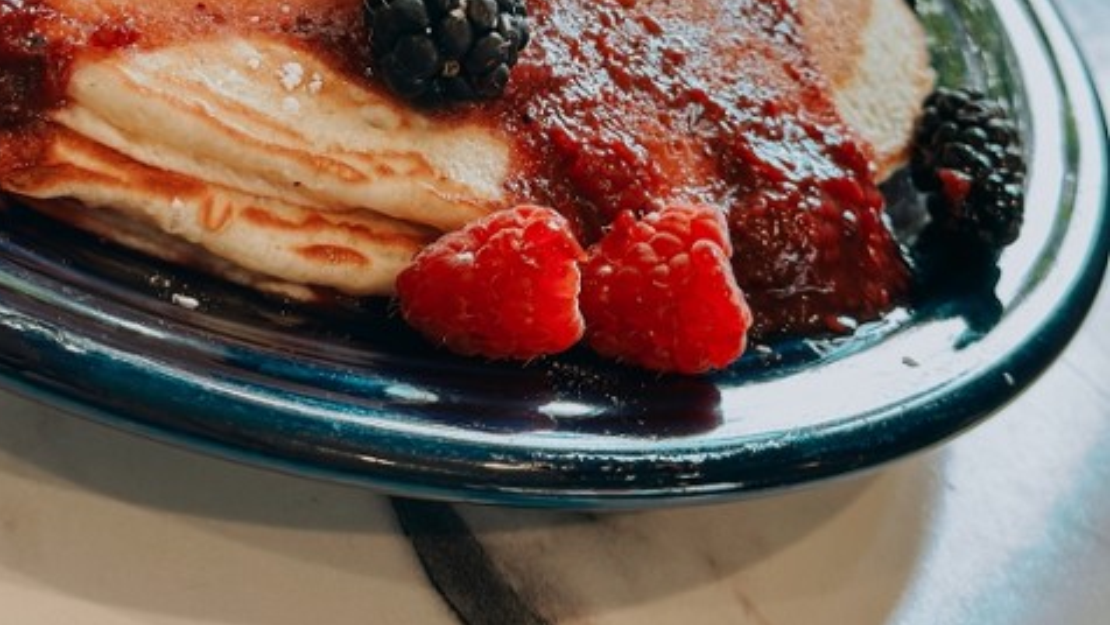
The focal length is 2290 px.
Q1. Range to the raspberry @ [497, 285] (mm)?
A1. 258 mm from the camera.

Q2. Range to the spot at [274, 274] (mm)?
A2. 263 mm from the camera.

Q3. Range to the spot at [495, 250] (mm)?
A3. 260 mm from the camera.

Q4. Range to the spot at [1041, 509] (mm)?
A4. 300 mm from the camera.

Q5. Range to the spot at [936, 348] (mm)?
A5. 284 mm from the camera.

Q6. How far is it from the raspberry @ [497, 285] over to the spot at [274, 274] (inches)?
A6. Around 1.0 in.

